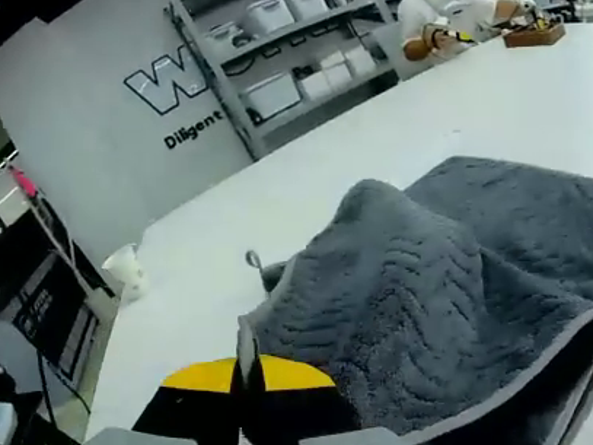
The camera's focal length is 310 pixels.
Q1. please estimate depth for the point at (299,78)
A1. Somewhere near 2.60 m.

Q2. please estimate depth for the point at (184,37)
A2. Somewhere near 2.14 m.

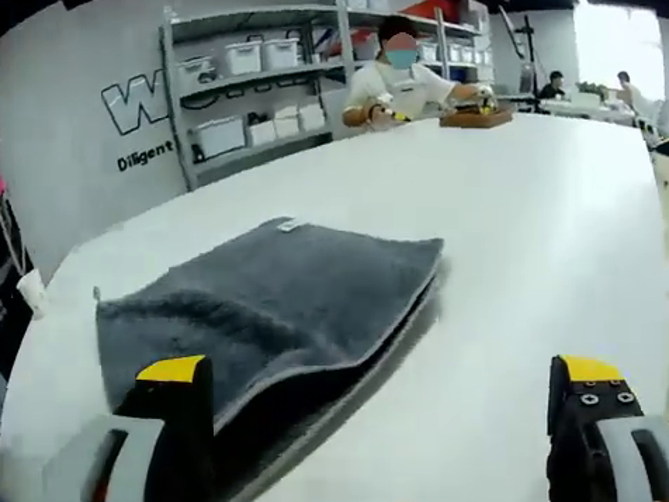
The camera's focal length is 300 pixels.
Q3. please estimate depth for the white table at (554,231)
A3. Somewhere near 0.32 m.

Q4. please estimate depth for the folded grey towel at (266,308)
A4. Somewhere near 0.27 m.

